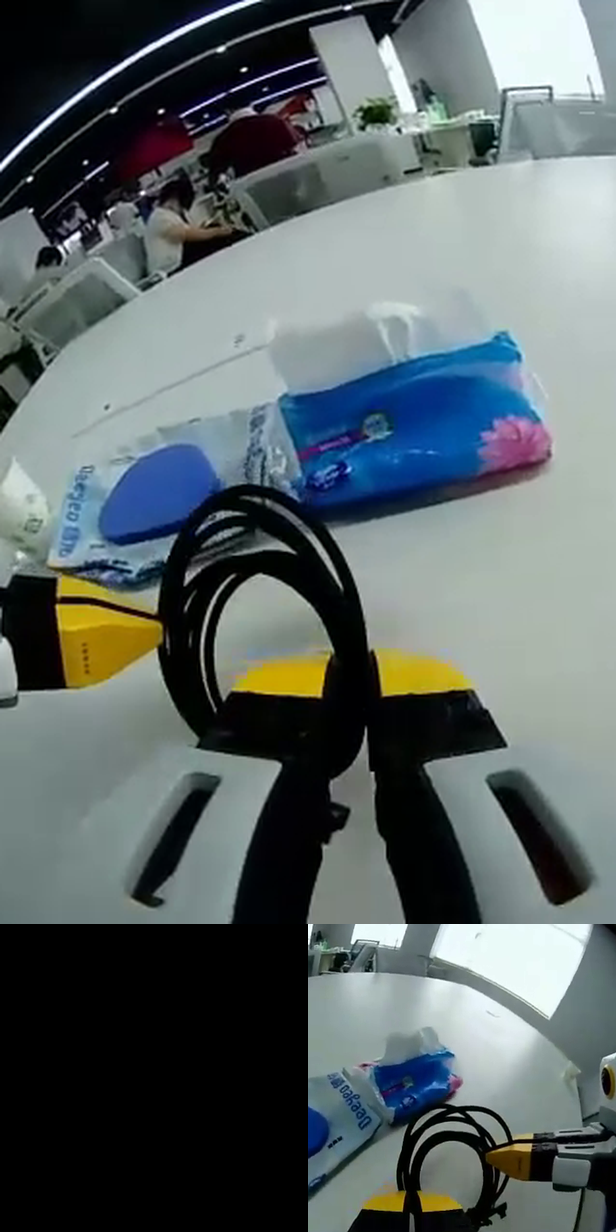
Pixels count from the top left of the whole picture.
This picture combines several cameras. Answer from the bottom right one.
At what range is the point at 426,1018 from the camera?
1.442 ft

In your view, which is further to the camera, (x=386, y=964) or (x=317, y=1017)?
(x=386, y=964)

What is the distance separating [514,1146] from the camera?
134 mm

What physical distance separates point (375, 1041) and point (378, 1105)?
0.162m

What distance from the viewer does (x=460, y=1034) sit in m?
0.440

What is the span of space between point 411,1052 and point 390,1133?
0.100m

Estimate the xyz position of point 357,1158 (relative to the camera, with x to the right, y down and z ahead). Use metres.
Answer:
(-0.105, 0.080, 0.148)

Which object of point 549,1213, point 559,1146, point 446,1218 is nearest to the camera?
point 446,1218

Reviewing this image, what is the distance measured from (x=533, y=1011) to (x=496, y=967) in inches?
28.96

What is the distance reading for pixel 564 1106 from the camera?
1.404ft

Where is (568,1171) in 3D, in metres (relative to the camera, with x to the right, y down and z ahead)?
(0.076, 0.056, 0.095)

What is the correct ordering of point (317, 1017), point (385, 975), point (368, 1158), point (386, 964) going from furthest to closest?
point (386, 964) → point (385, 975) → point (317, 1017) → point (368, 1158)

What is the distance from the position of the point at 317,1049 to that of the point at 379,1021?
156mm

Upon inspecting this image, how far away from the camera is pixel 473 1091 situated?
0.977 ft

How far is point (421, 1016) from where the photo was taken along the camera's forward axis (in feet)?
1.442

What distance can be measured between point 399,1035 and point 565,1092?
19.99 inches

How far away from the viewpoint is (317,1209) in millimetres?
91

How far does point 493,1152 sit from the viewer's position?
0.461 feet

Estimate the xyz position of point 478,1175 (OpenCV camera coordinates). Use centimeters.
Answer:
(2.4, 11.3, 19.3)

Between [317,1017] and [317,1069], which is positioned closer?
[317,1069]

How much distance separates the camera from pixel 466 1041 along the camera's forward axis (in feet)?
1.388

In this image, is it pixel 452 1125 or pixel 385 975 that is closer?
pixel 452 1125

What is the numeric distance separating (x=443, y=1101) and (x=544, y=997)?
2.075 m
